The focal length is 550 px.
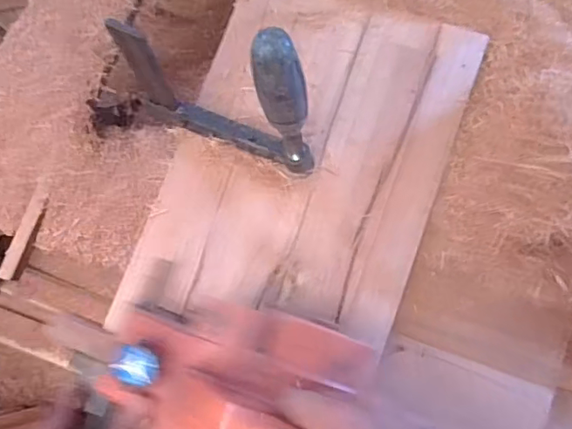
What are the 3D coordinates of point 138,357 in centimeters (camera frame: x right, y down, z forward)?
(-11.2, 10.8, 41.0)

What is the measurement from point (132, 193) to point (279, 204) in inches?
9.94

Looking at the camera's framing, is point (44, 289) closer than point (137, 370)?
No

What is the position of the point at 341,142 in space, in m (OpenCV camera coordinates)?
(0.052, -0.069, 0.525)

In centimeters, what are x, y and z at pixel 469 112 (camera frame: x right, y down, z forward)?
(17.9, -9.9, 54.3)

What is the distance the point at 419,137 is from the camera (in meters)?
0.527

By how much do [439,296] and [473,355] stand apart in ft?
0.204

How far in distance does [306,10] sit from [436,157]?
198mm

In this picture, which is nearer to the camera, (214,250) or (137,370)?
(137,370)

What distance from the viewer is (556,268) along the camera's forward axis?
0.504 meters

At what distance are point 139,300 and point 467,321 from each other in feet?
0.995

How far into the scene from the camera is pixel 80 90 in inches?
27.14

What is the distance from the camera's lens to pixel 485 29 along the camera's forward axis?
1.824 feet

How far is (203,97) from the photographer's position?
0.554 metres

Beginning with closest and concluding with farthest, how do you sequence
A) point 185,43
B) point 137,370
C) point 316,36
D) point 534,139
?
point 137,370
point 534,139
point 316,36
point 185,43

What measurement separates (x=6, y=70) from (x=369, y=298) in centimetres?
57.1

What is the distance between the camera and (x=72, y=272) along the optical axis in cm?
143.0

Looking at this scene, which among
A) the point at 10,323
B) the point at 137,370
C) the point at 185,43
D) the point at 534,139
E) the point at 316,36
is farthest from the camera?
the point at 10,323

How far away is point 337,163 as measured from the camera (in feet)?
1.706

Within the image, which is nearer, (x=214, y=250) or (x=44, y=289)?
(x=214, y=250)

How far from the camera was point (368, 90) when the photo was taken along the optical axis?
53.3 cm

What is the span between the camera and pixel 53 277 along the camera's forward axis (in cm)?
142.0

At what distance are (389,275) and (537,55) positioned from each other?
258 millimetres
